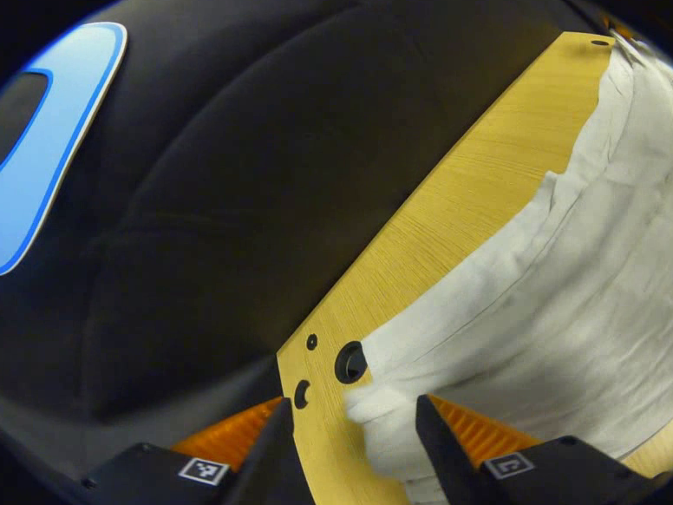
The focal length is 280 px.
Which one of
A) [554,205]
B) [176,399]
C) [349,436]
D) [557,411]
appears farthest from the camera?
[176,399]

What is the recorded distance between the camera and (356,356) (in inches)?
10.93

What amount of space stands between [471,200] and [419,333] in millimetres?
163

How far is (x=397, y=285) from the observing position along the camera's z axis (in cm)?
28.5

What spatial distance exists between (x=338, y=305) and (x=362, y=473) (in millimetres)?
225

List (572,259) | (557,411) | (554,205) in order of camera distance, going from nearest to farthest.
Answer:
(557,411), (572,259), (554,205)

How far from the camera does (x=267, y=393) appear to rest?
0.367m

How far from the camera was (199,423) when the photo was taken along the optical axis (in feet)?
0.981

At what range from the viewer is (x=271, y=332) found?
0.353 metres

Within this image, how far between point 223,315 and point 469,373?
0.262 m

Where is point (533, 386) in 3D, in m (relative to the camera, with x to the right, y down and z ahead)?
(0.131, 0.097, 0.128)

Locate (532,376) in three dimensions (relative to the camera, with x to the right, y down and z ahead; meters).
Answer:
(0.131, 0.090, 0.133)

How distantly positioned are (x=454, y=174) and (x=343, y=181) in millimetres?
135

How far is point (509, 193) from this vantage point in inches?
8.90

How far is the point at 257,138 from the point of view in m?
0.211

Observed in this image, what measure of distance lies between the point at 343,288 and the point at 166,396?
308mm

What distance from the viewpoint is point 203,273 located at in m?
0.254

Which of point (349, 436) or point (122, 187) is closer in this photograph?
point (122, 187)

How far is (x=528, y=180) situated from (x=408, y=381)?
24.0 cm

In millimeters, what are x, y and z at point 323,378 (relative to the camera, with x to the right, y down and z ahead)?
(-16, 165, 290)

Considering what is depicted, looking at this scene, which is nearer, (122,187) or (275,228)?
(122,187)

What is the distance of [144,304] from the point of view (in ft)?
0.752

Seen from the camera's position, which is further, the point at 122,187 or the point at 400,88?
the point at 400,88
